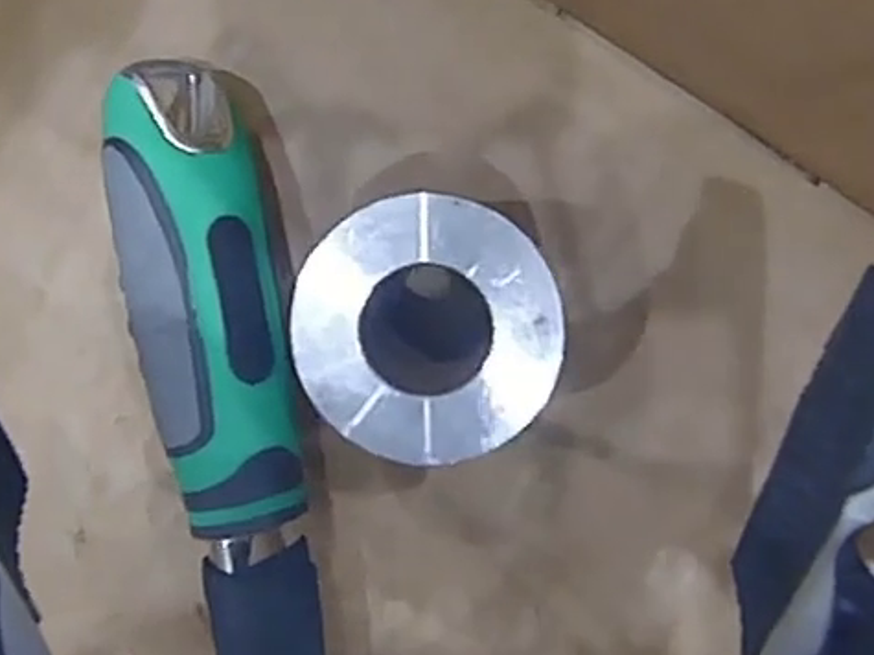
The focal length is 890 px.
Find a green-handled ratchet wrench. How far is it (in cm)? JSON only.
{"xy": [183, 162], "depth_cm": 15.1}
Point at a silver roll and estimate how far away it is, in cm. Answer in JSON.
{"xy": [396, 350], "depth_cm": 13.5}
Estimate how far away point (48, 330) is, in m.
0.187
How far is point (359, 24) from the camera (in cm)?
17.6
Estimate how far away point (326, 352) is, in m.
0.129
